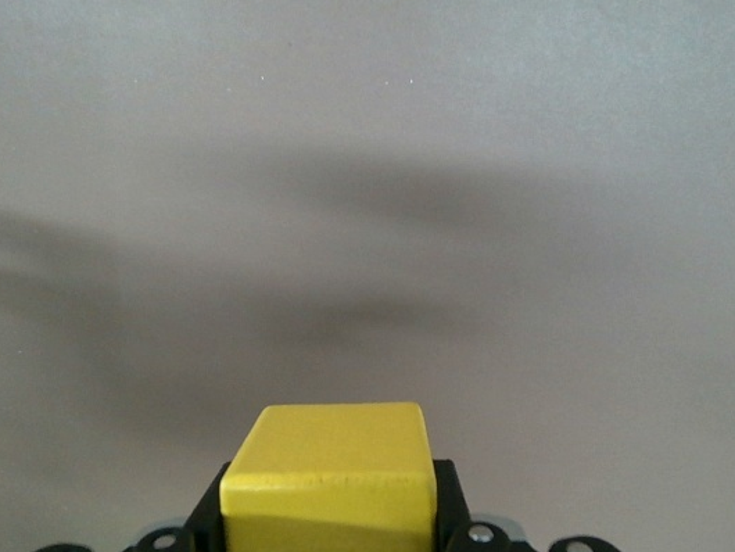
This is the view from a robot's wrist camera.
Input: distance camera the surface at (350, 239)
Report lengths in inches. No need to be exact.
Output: About 15 inches.
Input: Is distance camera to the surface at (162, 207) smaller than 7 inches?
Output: No.
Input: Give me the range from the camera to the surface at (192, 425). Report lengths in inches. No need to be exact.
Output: About 19 inches.
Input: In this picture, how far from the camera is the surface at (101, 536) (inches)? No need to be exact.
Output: About 22 inches.
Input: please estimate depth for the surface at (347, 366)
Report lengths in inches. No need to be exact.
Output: About 17 inches.
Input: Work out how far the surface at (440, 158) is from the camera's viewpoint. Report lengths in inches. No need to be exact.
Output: About 14 inches.
